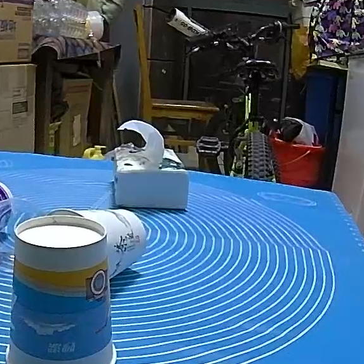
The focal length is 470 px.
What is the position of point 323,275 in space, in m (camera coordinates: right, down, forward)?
(0.142, 0.088, 0.450)

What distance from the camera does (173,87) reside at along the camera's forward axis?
3.44m

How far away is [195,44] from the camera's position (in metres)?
1.67

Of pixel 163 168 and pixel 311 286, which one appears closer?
pixel 311 286

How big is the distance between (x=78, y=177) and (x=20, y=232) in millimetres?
466

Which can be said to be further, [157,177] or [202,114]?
[202,114]

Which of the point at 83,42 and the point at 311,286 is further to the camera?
the point at 83,42

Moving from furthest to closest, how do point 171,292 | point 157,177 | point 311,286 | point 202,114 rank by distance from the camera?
1. point 202,114
2. point 157,177
3. point 311,286
4. point 171,292

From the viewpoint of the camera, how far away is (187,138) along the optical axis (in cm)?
257.6

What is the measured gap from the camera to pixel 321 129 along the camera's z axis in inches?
98.05

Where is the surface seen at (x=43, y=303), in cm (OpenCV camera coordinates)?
(-7.3, 6.4, 23.8)

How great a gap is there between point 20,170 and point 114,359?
520 mm

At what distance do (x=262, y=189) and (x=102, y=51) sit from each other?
1.47 meters

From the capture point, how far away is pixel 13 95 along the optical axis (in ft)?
4.70

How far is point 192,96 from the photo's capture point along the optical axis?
3.46 meters

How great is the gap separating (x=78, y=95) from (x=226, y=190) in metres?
1.40

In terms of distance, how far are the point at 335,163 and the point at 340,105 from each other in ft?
0.96

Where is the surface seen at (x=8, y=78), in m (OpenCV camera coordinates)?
(-0.526, -0.338, 1.393)

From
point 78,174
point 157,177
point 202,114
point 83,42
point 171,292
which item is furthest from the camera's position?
point 202,114

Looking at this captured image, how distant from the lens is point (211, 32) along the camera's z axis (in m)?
1.67

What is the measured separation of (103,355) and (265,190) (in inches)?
20.60

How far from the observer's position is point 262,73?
129.8 centimetres

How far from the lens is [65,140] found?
1.92m
